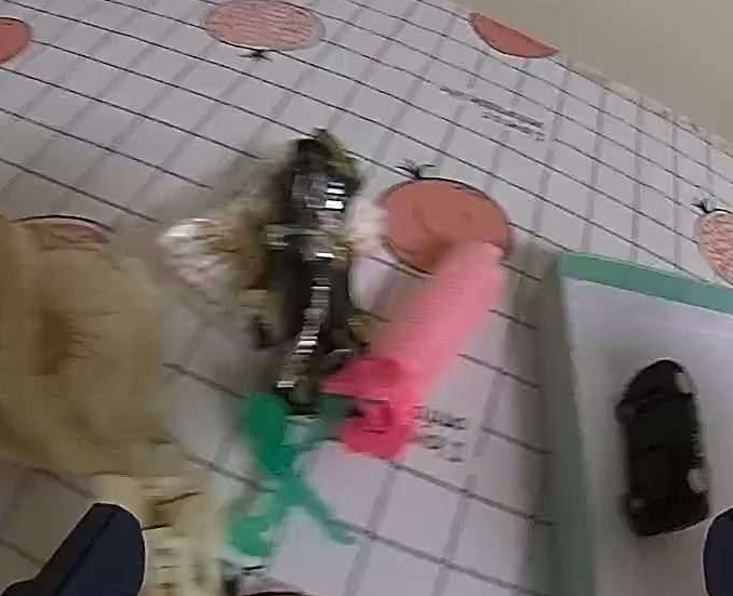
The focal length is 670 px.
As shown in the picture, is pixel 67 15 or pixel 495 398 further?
pixel 67 15

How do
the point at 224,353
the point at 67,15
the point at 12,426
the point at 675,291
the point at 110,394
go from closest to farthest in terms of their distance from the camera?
the point at 12,426 → the point at 110,394 → the point at 224,353 → the point at 675,291 → the point at 67,15

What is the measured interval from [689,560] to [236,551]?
181 millimetres

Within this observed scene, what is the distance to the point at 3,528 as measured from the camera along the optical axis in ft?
0.622

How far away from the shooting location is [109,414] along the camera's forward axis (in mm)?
208

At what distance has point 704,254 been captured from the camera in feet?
1.168

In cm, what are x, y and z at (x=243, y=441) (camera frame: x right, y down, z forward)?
(-4.4, 5.1, 23.1)

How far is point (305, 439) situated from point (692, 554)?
17.0cm

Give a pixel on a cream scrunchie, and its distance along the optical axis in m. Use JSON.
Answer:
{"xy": [24, 342], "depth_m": 0.192}

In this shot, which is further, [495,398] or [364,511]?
[495,398]

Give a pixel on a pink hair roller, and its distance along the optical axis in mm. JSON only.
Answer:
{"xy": [427, 328], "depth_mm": 240}

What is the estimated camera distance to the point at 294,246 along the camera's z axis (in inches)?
8.81

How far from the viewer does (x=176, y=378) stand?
0.238 m

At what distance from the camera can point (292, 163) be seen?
235 millimetres

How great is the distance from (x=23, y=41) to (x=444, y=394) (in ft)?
1.004

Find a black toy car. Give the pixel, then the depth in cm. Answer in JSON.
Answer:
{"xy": [660, 447], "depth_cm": 24.0}

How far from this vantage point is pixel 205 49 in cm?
35.5

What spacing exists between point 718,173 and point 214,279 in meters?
0.355

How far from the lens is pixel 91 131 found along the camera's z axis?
0.300 metres

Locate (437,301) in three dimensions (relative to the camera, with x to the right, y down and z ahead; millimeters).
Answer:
(27, 1, 251)
